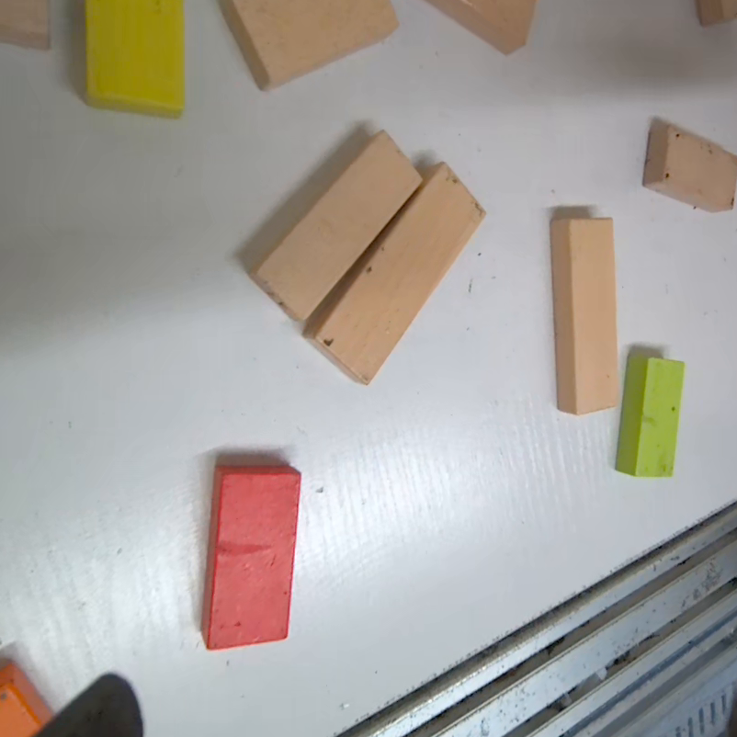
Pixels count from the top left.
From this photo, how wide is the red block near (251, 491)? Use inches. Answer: Approx. 1.2 in
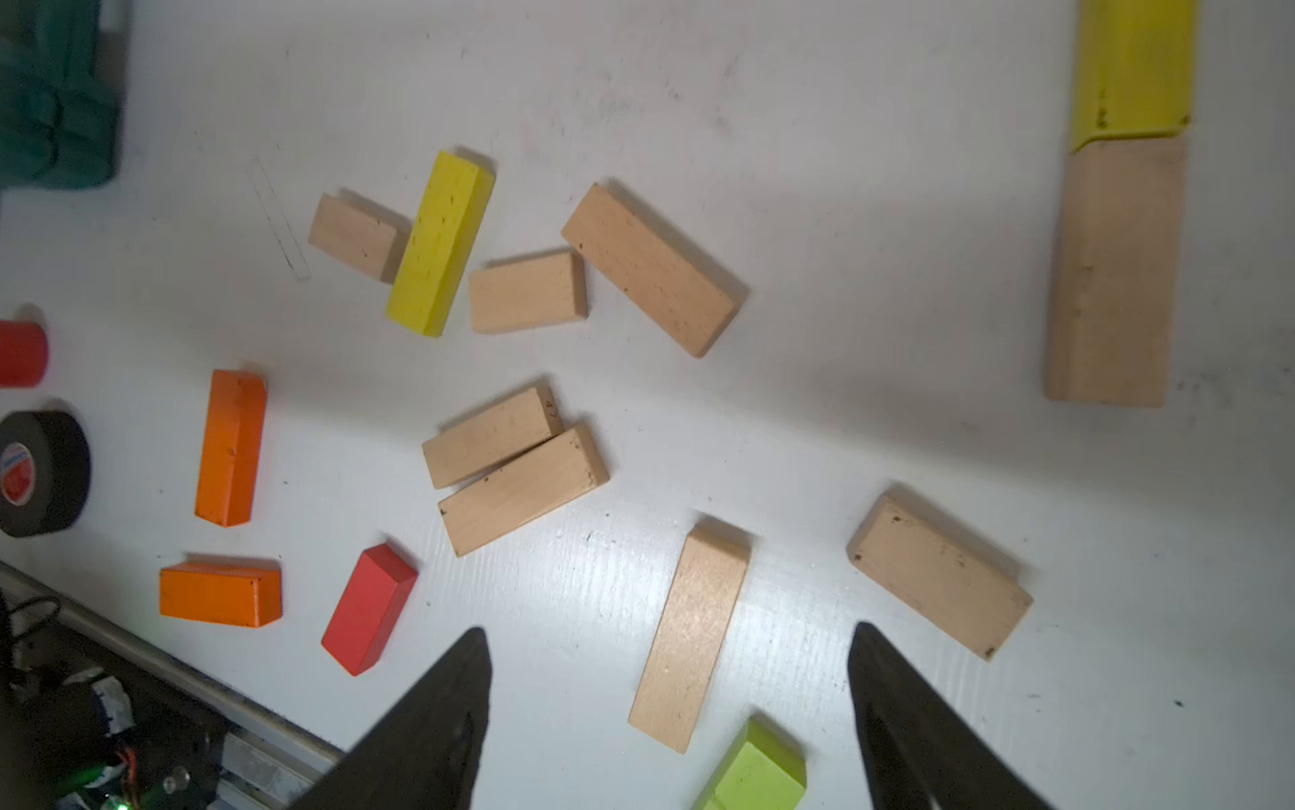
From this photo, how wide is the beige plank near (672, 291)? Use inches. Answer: Approx. 1.1 in
